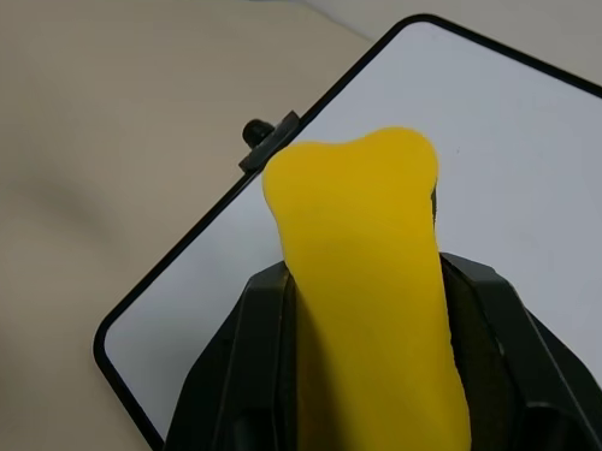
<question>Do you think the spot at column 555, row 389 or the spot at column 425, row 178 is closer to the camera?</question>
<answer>Looks like the spot at column 555, row 389.</answer>
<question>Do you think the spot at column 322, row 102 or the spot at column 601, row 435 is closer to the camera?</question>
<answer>Looks like the spot at column 601, row 435.</answer>
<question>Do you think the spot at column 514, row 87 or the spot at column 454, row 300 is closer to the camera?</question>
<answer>Looks like the spot at column 454, row 300.</answer>
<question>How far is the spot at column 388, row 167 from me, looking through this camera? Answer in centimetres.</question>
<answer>I'd say 9.5 centimetres.</answer>
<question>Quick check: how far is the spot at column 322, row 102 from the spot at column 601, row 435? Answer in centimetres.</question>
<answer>I'd say 17.0 centimetres.</answer>
